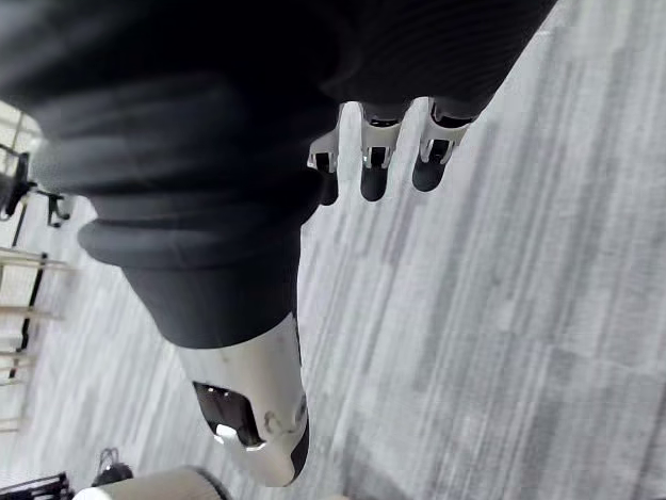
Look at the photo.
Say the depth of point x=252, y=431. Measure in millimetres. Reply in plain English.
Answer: In camera coordinates, point x=252, y=431 has a depth of 83 millimetres.
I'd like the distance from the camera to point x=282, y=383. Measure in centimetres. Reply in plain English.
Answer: The camera is separated from point x=282, y=383 by 8.2 centimetres.
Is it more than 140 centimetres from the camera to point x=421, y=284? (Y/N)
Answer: N
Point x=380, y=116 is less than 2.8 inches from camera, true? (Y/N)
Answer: N
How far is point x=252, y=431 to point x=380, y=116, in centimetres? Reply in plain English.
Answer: A straight line from point x=252, y=431 to point x=380, y=116 would be 11.9 centimetres long.
